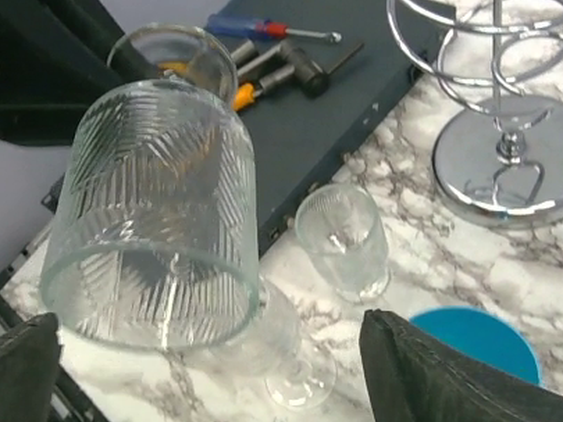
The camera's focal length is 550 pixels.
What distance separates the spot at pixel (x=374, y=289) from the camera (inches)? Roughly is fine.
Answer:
Looks like 21 inches.
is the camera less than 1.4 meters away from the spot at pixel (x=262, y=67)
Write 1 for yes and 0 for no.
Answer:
1
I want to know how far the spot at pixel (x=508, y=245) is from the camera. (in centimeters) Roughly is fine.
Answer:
Looks like 51 centimeters.
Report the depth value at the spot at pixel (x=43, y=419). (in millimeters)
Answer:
Around 128 millimeters.
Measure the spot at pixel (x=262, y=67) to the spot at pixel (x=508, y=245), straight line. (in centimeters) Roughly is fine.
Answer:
roughly 33 centimeters
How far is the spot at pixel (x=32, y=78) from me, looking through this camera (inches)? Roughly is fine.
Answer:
Maybe 8 inches.
